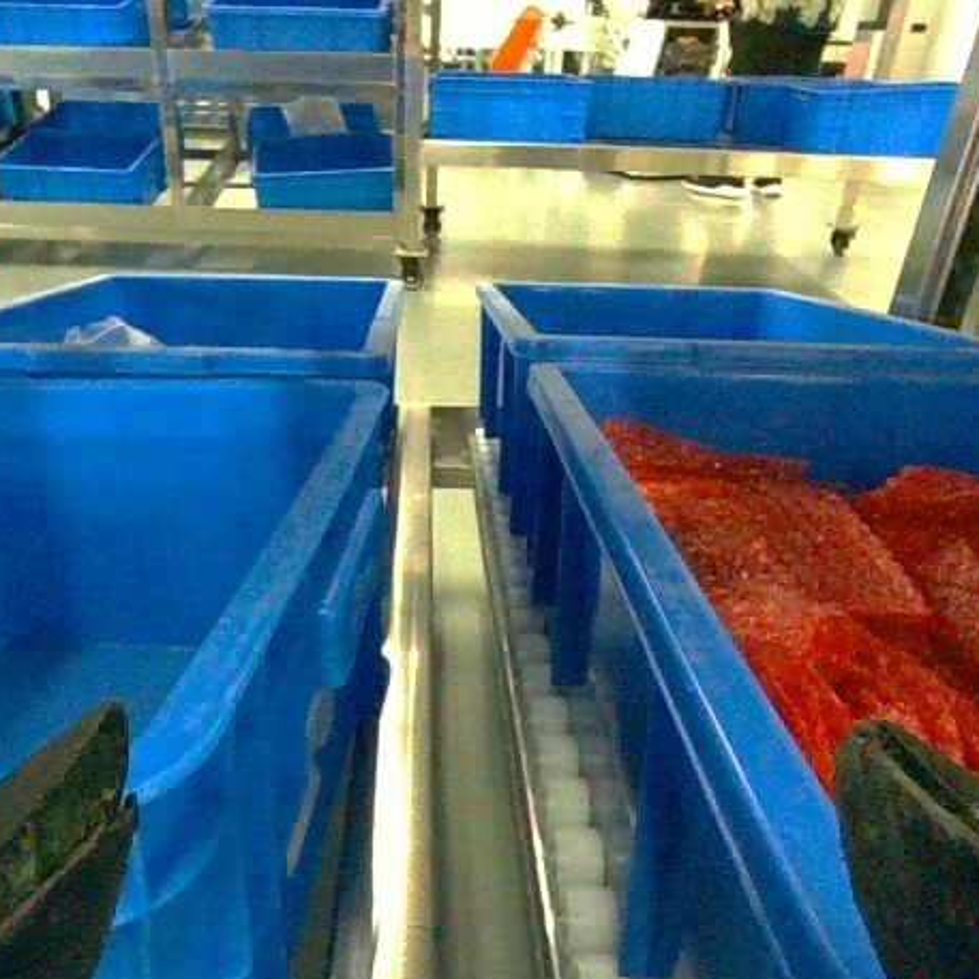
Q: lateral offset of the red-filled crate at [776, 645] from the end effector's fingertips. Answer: right 13.8cm
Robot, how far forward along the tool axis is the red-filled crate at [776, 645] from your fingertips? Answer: 20.6cm
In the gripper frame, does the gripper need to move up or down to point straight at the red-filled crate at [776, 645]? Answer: down
